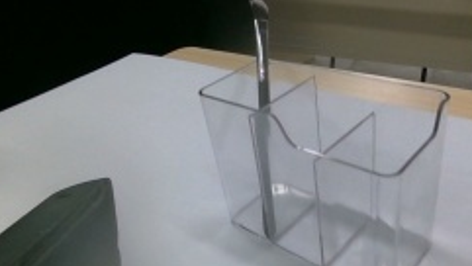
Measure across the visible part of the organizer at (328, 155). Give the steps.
Real size ~ 10.5 cm
Edges: (300, 254), (330, 83)
Size in pixels = sqrt((330 - 300)**2 + (254 - 83)**2) = 174 px
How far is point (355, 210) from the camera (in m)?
0.208
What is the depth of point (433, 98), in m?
0.213
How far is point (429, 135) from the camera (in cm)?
20.4
